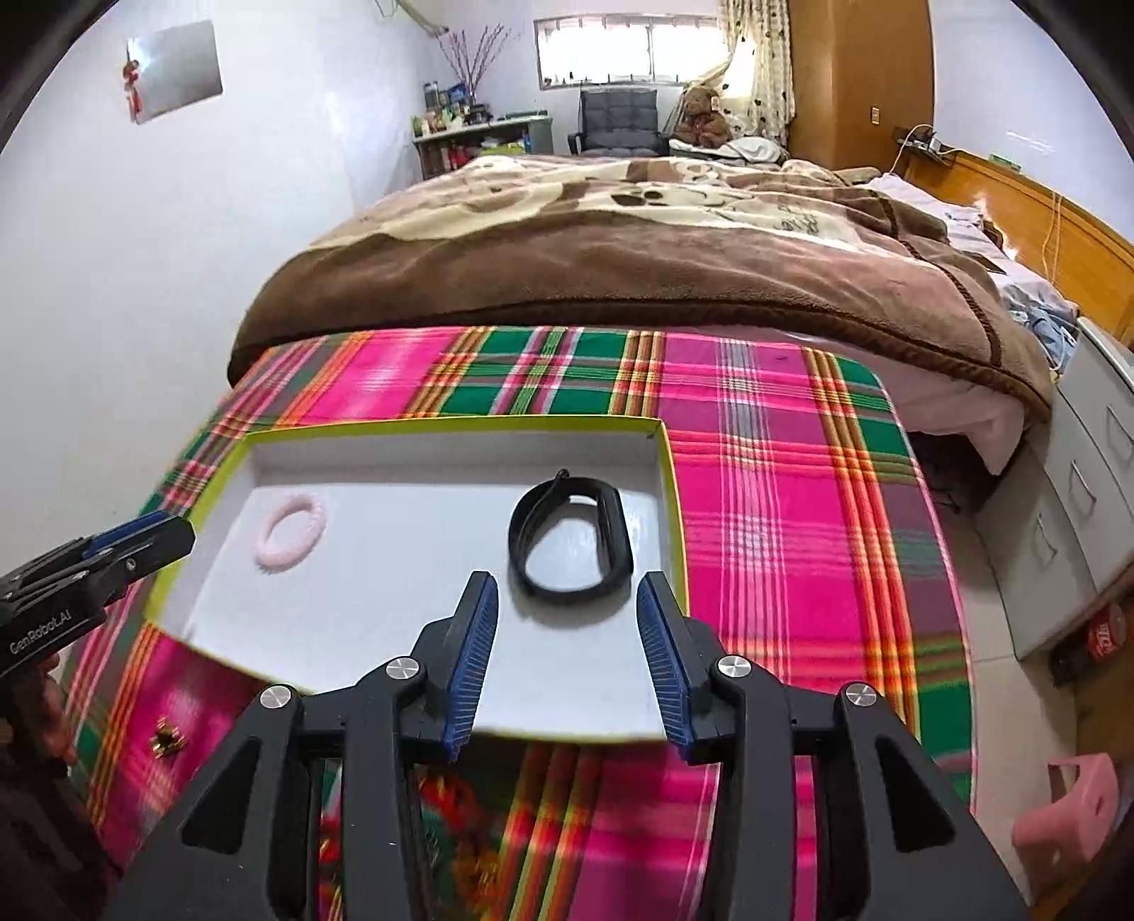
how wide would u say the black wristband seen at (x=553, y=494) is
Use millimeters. Close to 53 mm.
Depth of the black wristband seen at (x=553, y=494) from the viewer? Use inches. I'd estimate 8.2 in.
